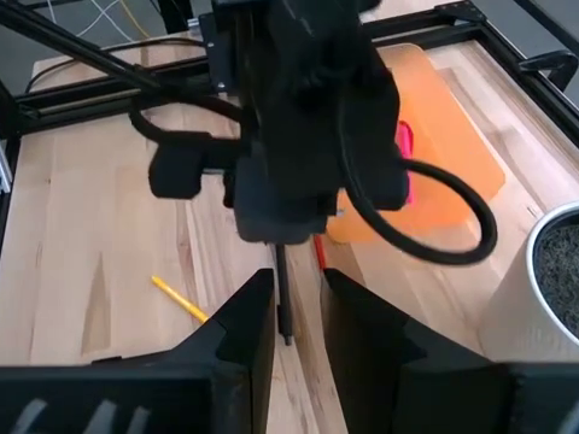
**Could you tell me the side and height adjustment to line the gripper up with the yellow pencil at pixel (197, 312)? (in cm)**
The gripper is lined up with the yellow pencil at pixel (197, 312) once it moves 8.2 cm left and 18.3 cm down.

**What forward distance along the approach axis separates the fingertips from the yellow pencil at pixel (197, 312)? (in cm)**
The remaining forward travel before the fingers are even with the yellow pencil at pixel (197, 312) is 25.1 cm.

